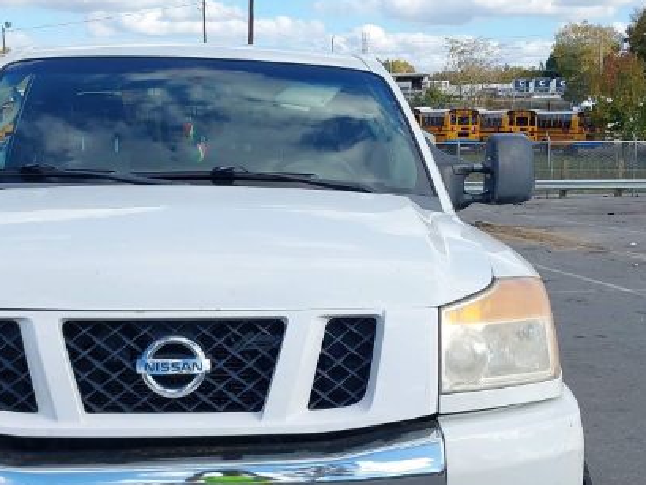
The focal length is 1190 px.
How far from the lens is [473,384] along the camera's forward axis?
3.03m

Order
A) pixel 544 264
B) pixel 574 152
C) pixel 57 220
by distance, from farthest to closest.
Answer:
pixel 574 152
pixel 544 264
pixel 57 220

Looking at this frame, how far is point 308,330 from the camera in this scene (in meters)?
2.88

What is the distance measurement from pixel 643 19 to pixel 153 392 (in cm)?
6850

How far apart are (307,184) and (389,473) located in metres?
1.52

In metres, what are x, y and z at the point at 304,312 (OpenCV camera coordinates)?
(-0.05, 0.17, 2.88)

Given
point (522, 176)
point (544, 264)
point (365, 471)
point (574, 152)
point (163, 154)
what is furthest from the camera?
point (574, 152)

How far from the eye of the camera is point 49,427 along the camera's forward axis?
2.76 m

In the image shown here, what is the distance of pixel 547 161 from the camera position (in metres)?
34.9

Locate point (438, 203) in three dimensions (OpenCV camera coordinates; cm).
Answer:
(40, -14, 423)

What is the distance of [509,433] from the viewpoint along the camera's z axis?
298 centimetres

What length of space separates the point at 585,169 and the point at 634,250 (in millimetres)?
17669

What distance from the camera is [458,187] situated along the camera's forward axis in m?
4.93

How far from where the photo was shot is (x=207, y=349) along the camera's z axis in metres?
2.86

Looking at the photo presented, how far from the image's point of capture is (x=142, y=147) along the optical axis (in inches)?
167

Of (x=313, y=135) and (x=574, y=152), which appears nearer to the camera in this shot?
(x=313, y=135)

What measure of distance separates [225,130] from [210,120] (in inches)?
2.9

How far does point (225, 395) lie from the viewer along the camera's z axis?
2862 mm

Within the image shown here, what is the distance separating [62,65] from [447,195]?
1582 millimetres

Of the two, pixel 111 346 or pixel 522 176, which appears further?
pixel 522 176

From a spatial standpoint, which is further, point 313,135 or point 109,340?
point 313,135

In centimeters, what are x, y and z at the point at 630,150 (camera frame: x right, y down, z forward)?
(877, -259, 3474)

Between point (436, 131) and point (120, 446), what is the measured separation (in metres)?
60.0
